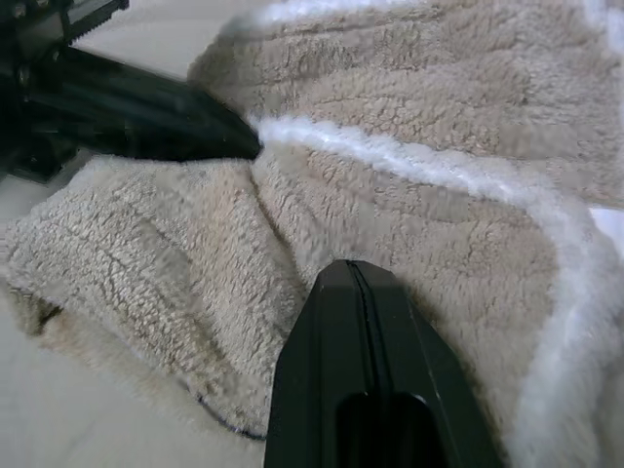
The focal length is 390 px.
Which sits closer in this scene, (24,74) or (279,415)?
(279,415)

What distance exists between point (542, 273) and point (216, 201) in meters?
0.078

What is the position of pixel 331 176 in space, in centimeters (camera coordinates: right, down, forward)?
(0.6, -1.5, 10.3)

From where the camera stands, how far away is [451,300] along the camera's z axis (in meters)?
0.083

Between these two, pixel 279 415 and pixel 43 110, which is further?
pixel 43 110

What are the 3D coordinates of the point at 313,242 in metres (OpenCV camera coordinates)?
(0.002, 0.002, 0.095)

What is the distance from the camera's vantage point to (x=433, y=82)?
0.099 meters

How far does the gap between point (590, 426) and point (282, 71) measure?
11.4cm

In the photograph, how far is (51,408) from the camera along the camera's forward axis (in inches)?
3.96

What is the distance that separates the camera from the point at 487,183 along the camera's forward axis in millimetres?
90

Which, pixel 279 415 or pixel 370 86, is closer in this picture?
pixel 279 415

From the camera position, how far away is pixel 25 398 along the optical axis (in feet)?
0.335

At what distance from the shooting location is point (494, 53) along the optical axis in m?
0.094

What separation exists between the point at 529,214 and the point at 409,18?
62 mm

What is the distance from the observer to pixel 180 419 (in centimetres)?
8.8

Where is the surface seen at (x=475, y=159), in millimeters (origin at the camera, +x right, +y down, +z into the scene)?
(41, -18, 92)

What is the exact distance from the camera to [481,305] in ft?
0.265

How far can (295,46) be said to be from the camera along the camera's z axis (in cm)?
11.8

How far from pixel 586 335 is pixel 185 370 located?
0.080 m

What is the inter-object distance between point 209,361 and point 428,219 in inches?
2.38
